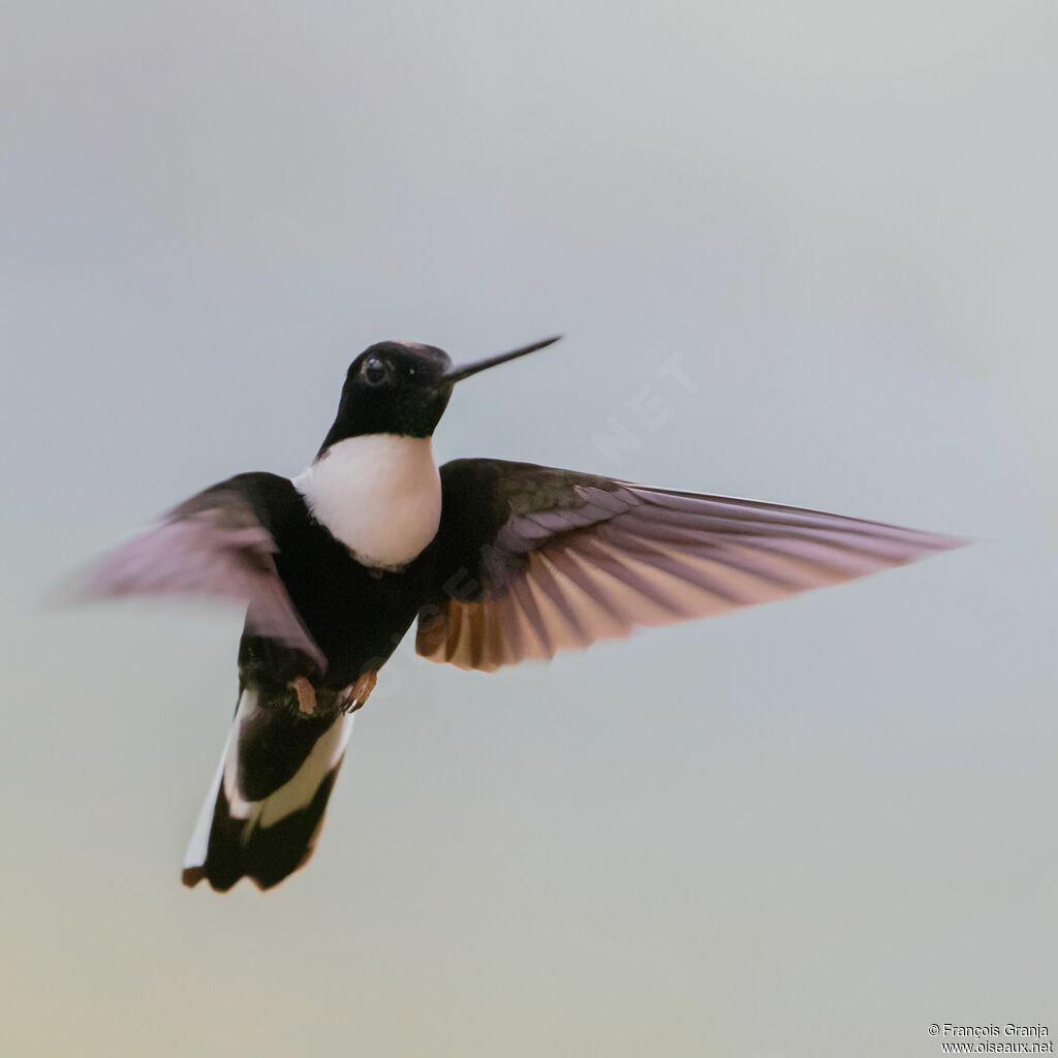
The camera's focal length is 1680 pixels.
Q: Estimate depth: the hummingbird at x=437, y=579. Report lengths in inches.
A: About 10.1 inches from the camera.
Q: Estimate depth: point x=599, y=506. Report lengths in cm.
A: It's about 25.3 centimetres away.
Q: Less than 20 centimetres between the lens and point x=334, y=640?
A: no
